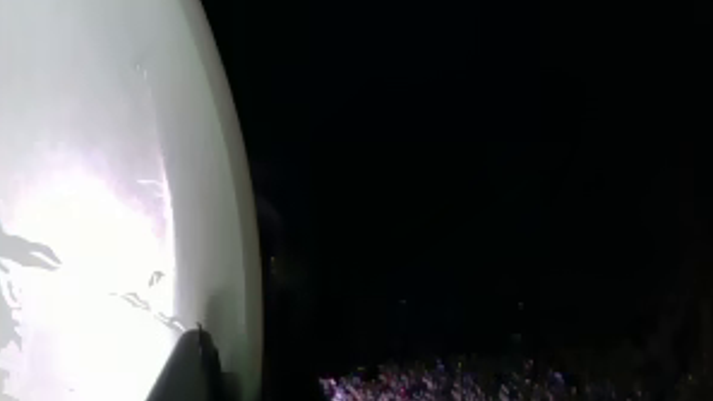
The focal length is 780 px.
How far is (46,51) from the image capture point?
0.091m

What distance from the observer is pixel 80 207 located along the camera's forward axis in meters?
0.097

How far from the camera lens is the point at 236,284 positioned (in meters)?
0.096

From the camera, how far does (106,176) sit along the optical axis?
3.74 inches

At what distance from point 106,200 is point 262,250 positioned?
0.068 feet

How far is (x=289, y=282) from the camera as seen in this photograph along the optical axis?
100mm

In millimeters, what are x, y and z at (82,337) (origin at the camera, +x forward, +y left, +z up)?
(103, 37, -18)

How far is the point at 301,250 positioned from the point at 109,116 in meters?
0.029

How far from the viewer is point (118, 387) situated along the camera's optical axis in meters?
0.104

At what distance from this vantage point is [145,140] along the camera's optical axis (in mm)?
93

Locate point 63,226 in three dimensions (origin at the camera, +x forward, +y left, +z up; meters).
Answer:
(0.098, 0.038, -0.004)

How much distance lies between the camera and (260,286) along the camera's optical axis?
0.320 ft

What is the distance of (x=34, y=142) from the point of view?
0.311 ft

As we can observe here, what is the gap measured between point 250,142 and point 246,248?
0.042 ft

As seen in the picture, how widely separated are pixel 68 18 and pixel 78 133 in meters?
0.014

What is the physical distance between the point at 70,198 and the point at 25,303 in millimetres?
17

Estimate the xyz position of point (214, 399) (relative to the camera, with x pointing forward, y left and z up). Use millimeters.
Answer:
(79, 14, -20)
